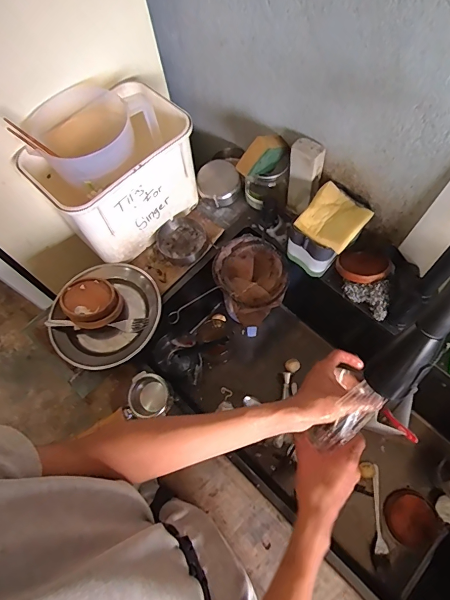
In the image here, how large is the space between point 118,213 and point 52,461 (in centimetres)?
41.3

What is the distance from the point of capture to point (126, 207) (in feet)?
2.196

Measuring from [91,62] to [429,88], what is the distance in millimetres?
543

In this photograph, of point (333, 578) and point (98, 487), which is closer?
point (98, 487)

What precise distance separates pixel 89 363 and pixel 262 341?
1.873ft

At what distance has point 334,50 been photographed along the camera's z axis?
52.8cm

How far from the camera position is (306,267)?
0.744 m

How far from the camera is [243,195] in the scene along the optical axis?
0.836 m

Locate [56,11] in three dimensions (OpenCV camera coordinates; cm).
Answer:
(-23.6, -40.5, 52.9)

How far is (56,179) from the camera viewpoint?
0.732m

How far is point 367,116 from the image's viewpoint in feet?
1.844

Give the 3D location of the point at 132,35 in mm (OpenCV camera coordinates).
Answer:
(-167, -478, 681)

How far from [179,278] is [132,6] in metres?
0.477

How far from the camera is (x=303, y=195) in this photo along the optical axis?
30.38 inches

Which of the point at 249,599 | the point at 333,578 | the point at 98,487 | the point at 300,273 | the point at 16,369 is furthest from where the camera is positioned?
the point at 16,369

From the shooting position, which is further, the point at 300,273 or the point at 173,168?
the point at 300,273

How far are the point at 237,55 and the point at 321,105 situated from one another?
193mm

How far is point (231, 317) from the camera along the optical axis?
95.7cm

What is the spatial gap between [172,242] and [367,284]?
0.403 meters

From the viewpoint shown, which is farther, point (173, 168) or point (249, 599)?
point (173, 168)

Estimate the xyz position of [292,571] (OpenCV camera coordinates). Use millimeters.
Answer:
(79, 318, 442)

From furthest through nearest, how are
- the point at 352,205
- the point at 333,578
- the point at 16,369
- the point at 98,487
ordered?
1. the point at 16,369
2. the point at 352,205
3. the point at 333,578
4. the point at 98,487

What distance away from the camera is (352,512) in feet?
2.600
